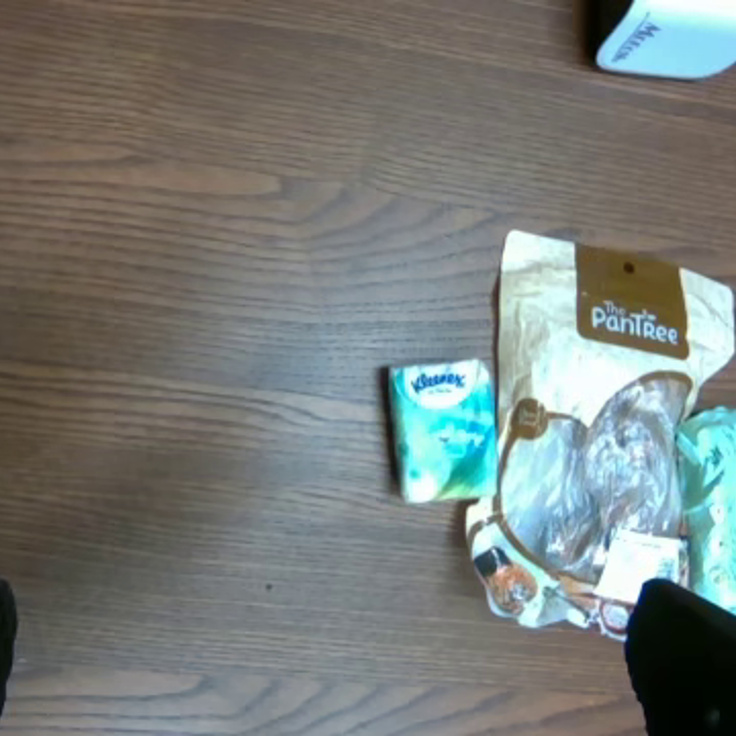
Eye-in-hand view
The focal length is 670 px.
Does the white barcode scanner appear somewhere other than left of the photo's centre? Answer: yes
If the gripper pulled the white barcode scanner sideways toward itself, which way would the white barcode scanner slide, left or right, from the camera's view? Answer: left
